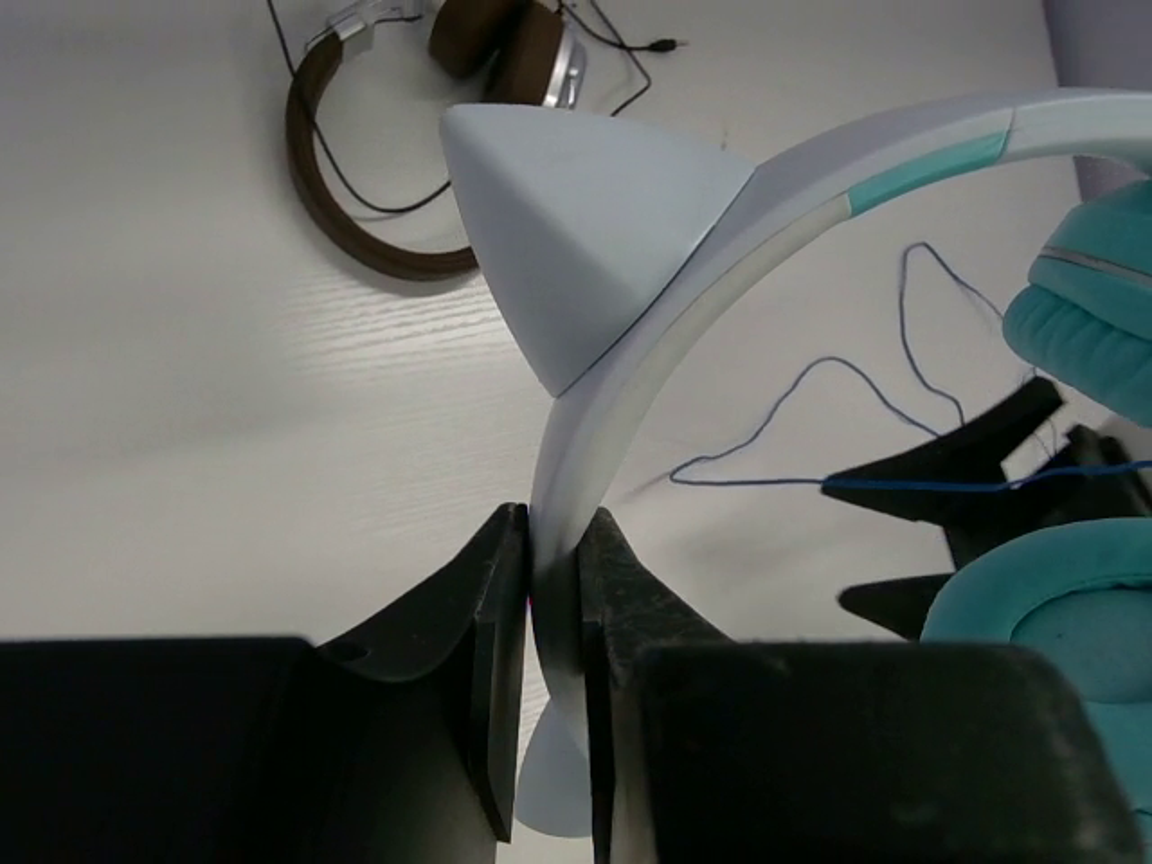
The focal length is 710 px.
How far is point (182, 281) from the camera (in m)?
0.375
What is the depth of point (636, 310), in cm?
10.3
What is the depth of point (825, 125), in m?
0.583
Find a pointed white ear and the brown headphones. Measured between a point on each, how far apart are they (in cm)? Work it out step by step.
Pointed white ear: pixel (585, 207), depth ≈ 10.3 cm
Brown headphones: pixel (537, 67), depth ≈ 39.8 cm
Difference in the image plane ≈ 18.1 cm
Depth difference = 39.8 − 10.3 = 29.5 cm
Straight-line distance = √(difference in the image plane² + depth difference²) = √(18.1² + 29.5²) = 34.6 cm
